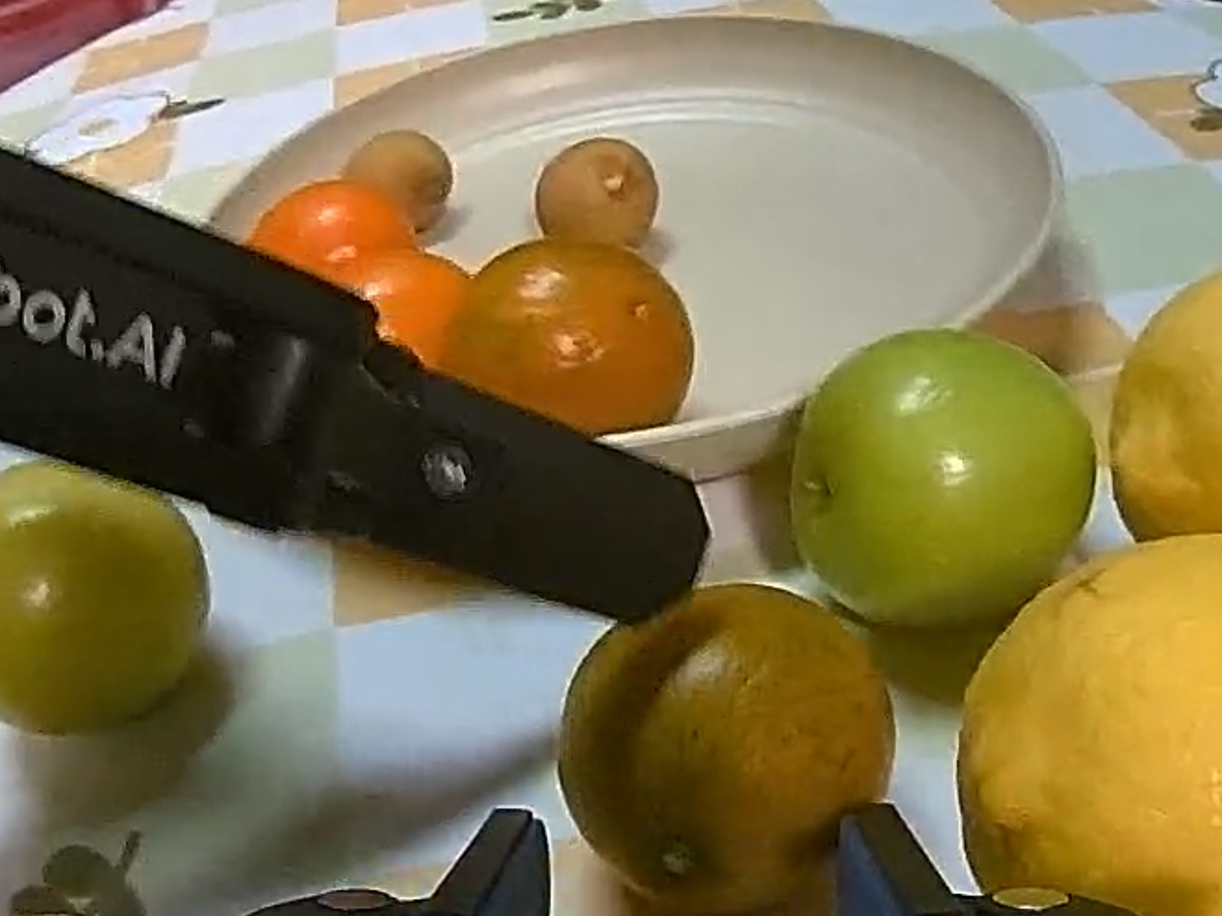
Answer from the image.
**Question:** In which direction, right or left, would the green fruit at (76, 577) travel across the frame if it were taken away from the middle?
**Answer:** Left

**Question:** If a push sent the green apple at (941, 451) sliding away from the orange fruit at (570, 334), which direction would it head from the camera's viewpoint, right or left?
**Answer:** Right

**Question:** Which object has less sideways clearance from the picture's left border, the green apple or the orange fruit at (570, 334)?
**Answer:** The orange fruit

